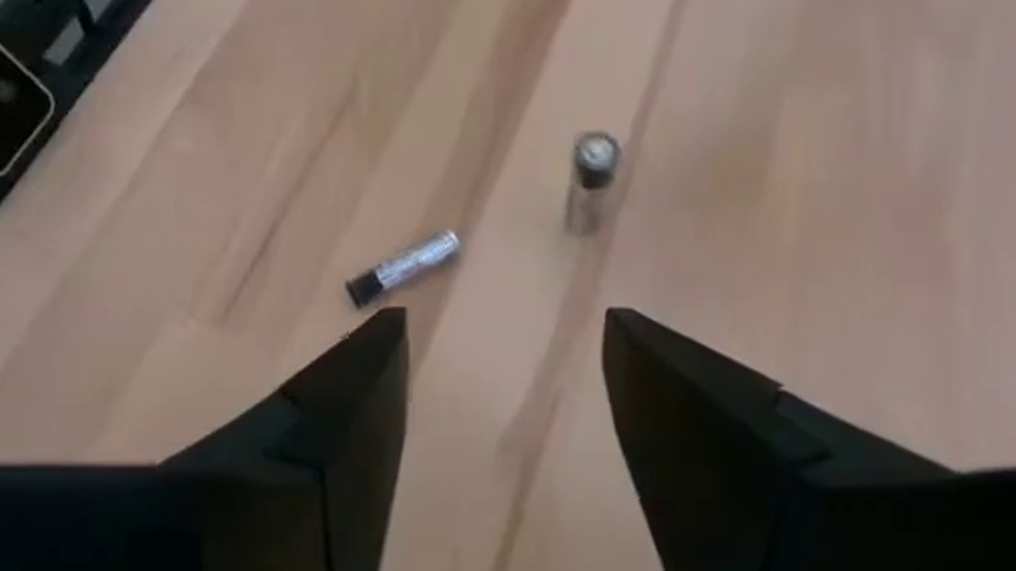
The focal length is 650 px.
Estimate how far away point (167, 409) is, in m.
0.22
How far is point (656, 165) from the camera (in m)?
0.25
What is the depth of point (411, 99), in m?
0.27
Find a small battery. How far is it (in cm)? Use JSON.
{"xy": [437, 249], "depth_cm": 23.1}
